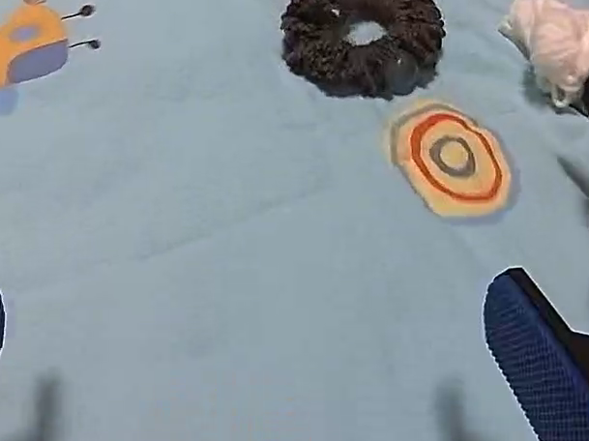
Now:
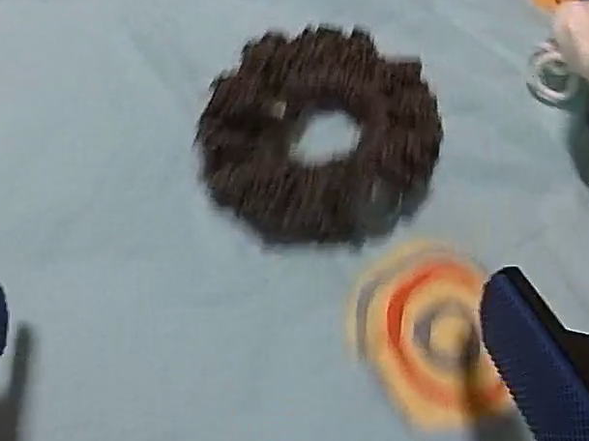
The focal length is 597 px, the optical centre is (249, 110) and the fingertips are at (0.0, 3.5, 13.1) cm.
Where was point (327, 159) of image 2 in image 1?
[368, 40]
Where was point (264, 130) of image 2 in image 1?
[325, 24]
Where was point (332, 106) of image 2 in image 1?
[369, 12]
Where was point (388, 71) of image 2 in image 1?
out of view
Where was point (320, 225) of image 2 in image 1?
[365, 78]
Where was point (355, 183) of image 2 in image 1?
[386, 55]
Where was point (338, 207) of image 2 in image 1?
[376, 68]
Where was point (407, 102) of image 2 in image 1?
[420, 10]
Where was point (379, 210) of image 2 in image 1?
[403, 73]
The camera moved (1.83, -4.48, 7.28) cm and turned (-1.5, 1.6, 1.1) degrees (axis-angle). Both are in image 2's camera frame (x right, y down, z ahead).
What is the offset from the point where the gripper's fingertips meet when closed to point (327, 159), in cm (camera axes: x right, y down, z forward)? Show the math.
In image 1: (368, 40)
Lens distortion: small
With the camera's turn undone = (368, 40) rotated by (1.5, -1.6, -1.1) degrees = (350, 22)
Disparity in y = 22 − 159 = -137 px
Pixels from centre = 22 − 110 = -88 px
Depth = (focal length × move down − pixels from centre × move ahead) ÷ disparity = (597 × (-4.48) − (-88) × 7.28) ÷ (-137) = (-2674.56 − (-640.64)) ÷ (-137) = -2033.92 ÷ (-137) = 14.8 cm
Right of the camera = (x − centre x) × depth ÷ focal length = (327 − 249) × 14.8 ÷ 597 = 1.9 cm
Down from the camera = (y − centre y) × depth ÷ focal length = (159 − 110) × 14.8 ÷ 597 = 1.2 cm
From the fingertips = (right, down, depth) − fingertips = (1.9, 1.2, 14.8) − (0.0, 3.5, 13.1) = (1.9, -2.3, 1.7) cm
Between the fingers? no
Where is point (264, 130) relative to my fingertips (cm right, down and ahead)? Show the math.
In image 1: (325, 24)
Lens distortion: small
With the camera's turn undone = (325, 24) rotated by (1.5, -1.6, -1.1) degrees = (307, 7)
Disparity in y = 7 − 130 = -123 px
Pixels from centre = 7 − 110 = -103 px
Depth = (focal length × move down − pixels from centre × move ahead) ÷ disparity = (597 × (-4.48) − (-103) × 7.28) ÷ (-123) = (-2674.56 − (-749.84)) ÷ (-123) = -1924.72 ÷ (-123) = 15.6 cm
Right of the camera = (x − centre x) × depth ÷ focal length = (264 − 249) × 15.6 ÷ 597 = 0.4 cm
Down from the camera = (y − centre y) × depth ÷ focal length = (130 − 110) × 15.6 ÷ 597 = 0.5 cm
From the fingertips = (right, down, depth) − fingertips = (0.4, 0.5, 15.6) − (0.0, 3.5, 13.1) = (0.4, -3.0, 2.5) cm
Between the fingers? no
